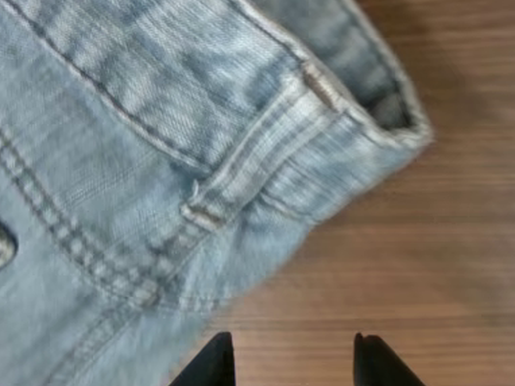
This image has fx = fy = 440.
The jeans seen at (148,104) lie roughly 100 millimetres from the fingertips.
